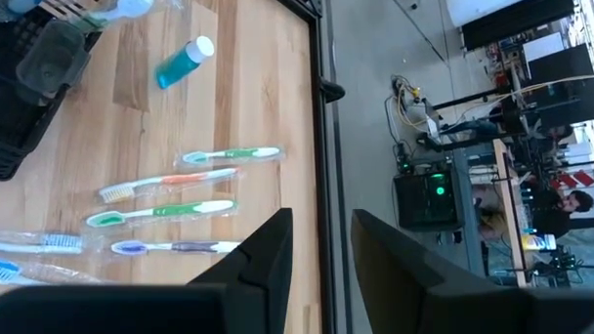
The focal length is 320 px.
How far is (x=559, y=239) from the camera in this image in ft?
9.552

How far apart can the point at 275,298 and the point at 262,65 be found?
1.662ft

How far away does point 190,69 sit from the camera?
0.354m

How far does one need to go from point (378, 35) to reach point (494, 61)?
3.081 meters

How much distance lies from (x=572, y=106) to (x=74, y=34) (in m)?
3.633

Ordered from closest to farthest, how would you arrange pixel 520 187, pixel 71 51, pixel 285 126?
pixel 71 51, pixel 285 126, pixel 520 187

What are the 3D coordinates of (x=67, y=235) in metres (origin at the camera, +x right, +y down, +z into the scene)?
(-0.209, 0.063, 0.284)

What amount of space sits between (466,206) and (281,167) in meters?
2.746

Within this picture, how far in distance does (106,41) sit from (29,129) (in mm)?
147

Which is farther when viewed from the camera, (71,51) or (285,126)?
(285,126)

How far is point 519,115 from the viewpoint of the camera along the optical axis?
2959 mm

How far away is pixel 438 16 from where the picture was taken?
5176 mm

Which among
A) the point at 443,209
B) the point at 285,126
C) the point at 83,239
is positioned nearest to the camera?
the point at 83,239

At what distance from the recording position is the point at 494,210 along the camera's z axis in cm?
289.5

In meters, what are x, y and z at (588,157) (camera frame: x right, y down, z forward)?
(2.894, -0.092, 3.173)

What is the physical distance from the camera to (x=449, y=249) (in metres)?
3.255

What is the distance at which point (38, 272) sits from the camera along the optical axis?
265 mm

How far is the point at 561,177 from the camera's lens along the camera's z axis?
3.148 metres

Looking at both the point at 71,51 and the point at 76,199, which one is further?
the point at 76,199

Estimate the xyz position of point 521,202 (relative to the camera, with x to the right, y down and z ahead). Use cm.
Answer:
(187.7, 29.9, 266.5)

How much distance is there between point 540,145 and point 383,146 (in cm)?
156.1

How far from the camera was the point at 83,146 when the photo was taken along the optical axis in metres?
0.309
